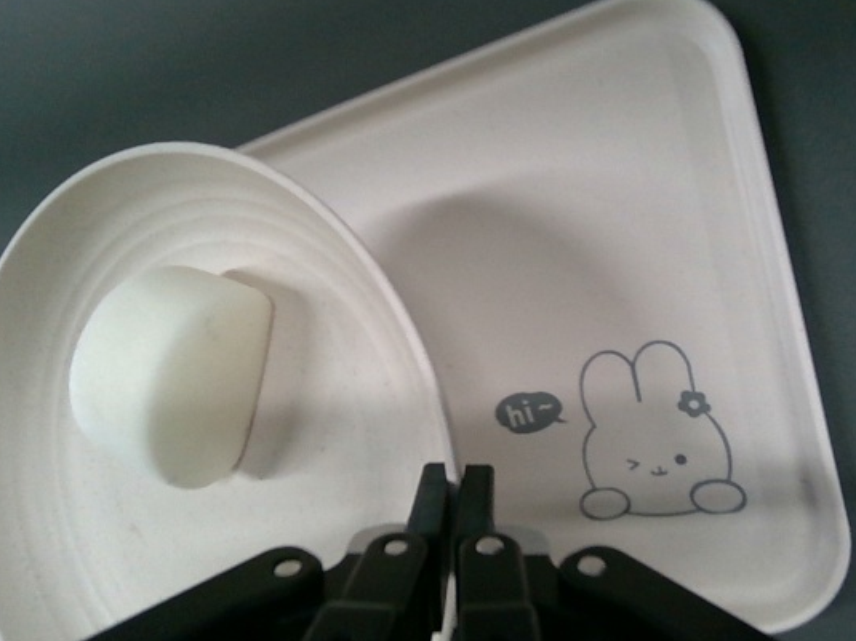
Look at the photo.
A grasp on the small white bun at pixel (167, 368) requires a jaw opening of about 4.8 centimeters.
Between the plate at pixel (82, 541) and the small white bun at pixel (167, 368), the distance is 9.4 centimeters.
